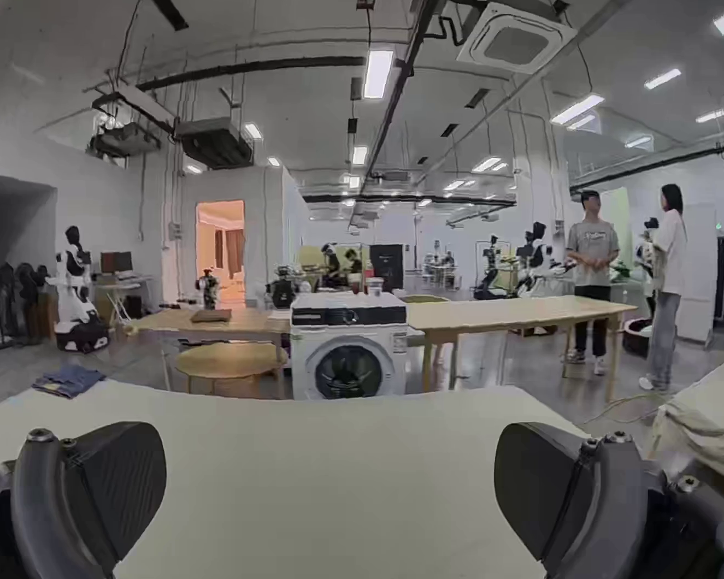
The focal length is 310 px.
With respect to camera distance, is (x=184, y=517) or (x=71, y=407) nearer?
(x=184, y=517)

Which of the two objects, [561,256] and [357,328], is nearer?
[357,328]

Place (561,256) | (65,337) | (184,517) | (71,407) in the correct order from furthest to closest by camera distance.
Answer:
(561,256), (65,337), (71,407), (184,517)

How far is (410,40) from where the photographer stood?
10.145 feet

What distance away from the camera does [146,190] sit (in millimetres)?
5019

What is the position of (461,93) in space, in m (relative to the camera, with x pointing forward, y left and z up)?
(6.332, -2.527, 4.673)

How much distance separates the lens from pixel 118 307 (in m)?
3.779

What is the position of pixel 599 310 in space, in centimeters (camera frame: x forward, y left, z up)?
(170.2, -159.2, -15.5)

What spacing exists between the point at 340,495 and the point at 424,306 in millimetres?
1636

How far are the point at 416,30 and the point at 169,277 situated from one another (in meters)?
6.002

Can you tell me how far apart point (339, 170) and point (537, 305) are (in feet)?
22.981

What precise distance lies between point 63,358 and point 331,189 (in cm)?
712.7

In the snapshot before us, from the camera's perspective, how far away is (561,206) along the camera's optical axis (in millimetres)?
5707

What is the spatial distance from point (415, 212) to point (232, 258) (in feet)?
15.457

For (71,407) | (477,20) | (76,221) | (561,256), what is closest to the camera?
(71,407)

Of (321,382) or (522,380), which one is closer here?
(321,382)

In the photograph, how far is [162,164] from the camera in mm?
5021

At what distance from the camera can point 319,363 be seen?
1529 mm

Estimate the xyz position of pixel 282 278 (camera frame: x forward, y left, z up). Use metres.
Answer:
(2.883, 0.757, 0.105)

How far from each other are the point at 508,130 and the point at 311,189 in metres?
5.420

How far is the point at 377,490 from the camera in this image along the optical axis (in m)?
0.604

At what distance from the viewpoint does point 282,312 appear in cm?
187.2

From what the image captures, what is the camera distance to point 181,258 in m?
5.948
